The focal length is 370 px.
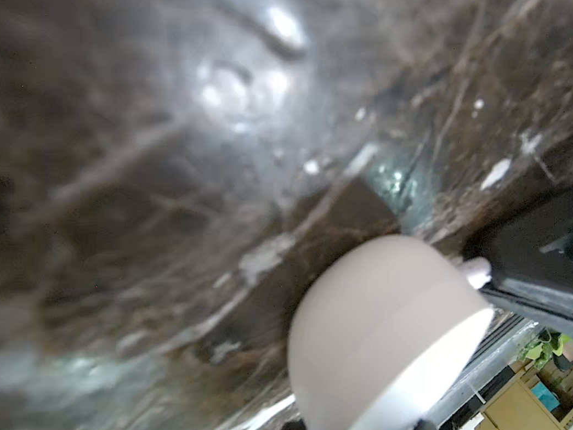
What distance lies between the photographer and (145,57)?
0.035 meters

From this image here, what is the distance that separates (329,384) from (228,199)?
1.60 inches

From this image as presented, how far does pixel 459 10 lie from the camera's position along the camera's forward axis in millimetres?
47

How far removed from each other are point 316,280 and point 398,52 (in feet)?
0.139

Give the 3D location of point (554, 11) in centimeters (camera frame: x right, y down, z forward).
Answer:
(4.6, -3.3, 5.7)

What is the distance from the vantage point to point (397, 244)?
0.072 meters

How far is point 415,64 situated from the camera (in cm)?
5.0

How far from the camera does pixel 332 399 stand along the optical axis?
0.226ft

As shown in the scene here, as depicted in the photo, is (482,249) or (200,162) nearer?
(200,162)

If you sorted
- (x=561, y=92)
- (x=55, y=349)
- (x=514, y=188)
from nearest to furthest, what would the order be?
(x=55, y=349) < (x=561, y=92) < (x=514, y=188)

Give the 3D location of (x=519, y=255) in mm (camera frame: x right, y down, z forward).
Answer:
(67, 11, 95)

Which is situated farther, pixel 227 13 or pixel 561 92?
pixel 561 92

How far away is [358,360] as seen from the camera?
66mm

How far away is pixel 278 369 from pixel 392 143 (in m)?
0.060

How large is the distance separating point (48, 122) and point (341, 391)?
0.191 ft

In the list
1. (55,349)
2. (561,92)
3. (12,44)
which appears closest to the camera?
(12,44)

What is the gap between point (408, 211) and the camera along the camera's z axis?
0.246 feet

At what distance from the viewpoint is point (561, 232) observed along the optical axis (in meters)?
0.100

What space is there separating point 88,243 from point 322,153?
0.029 m

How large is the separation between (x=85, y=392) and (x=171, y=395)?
1.7cm

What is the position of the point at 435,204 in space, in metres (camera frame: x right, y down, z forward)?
(0.034, -0.002, 0.079)

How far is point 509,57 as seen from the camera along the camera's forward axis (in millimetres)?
59

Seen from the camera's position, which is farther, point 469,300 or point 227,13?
point 469,300
